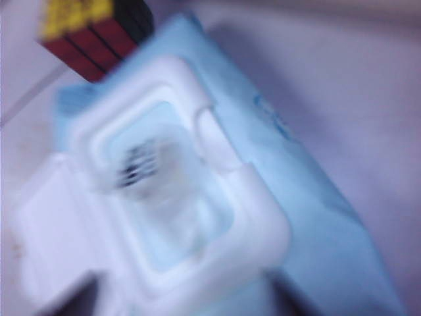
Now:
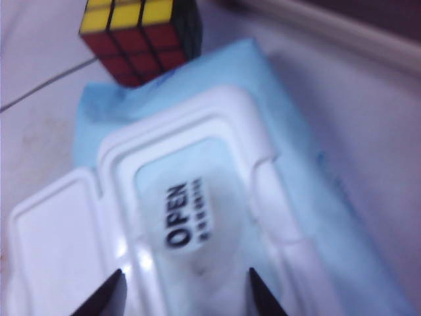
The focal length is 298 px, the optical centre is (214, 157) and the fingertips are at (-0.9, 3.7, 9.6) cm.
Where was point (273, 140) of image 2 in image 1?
[210, 92]
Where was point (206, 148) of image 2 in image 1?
[156, 111]
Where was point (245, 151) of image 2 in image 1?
[185, 106]
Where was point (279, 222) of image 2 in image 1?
[221, 156]
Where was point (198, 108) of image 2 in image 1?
[144, 80]
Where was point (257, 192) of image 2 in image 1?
[201, 137]
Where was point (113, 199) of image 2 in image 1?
[86, 170]
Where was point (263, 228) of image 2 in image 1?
[210, 164]
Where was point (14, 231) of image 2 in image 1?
[14, 220]
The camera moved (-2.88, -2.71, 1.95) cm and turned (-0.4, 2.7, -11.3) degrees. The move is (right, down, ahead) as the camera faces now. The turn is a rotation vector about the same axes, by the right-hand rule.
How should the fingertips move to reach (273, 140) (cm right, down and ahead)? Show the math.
Match in image 1: (210, 92)
Lens distortion: small
Without the rotation = (210, 92) rotated by (0.4, -2.7, 11.3) degrees = (209, 89)
Parallax in x = 209 - 273 = -64 px
Pixels from centre = 209 - 214 = -5 px
Depth = (focal length * move right - pixels from centre * move ahead) / parallax = (298 * (-2.88) - (-5) * 1.95) / (-64) = (-858.24 - (-9.75)) / (-64) = -848.49 / (-64) = 13.3 cm
Right of the camera = (x - centre x) * depth / focal length = (273 - 214) * 13.3 / 298 = 2.6 cm
Down from the camera = (y - centre y) * depth / focal length = (140 - 157) * 13.3 / 298 = -0.8 cm
From the fingertips = (right, down, depth) - fingertips = (2.6, -0.8, 13.3) - (-0.9, 3.7, 9.6) = (3.5, -4.5, 3.7) cm
Between the fingers? no
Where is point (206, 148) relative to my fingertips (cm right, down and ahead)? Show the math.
Match in image 1: (156, 111)
Lens distortion: small
Without the rotation = (156, 111) rotated by (0.4, -2.7, 11.3) degrees = (152, 96)
Parallax in x = 152 - 206 = -54 px
Pixels from centre = 152 - 214 = -62 px
Depth = (focal length * move right - pixels from centre * move ahead) / parallax = (298 * (-2.88) - (-62) * 1.95) / (-54) = (-858.24 - (-120.9)) / (-54) = -737.34 / (-54) = 13.7 cm
Right of the camera = (x - centre x) * depth / focal length = (206 - 214) * 13.7 / 298 = -0.4 cm
Down from the camera = (y - centre y) * depth / focal length = (148 - 157) * 13.7 / 298 = -0.4 cm
From the fingertips = (right, down, depth) - fingertips = (-0.4, -0.4, 13.7) - (-0.9, 3.7, 9.6) = (0.5, -4.1, 4.1) cm
Between the fingers? no
